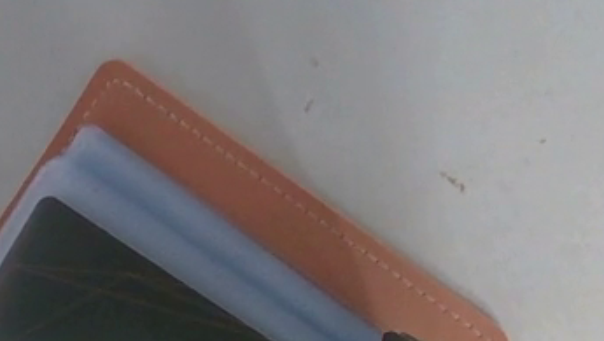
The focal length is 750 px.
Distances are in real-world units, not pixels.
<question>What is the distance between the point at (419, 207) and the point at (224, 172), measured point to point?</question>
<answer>My estimate is 4.1 cm.</answer>
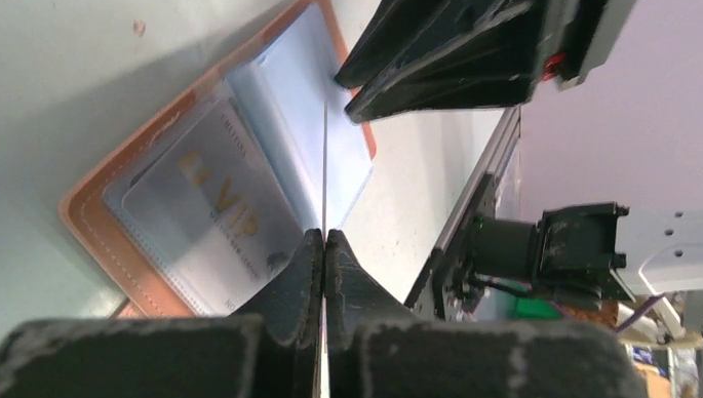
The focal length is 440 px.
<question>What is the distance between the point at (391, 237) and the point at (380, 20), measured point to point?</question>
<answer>My estimate is 16.9 cm.</answer>
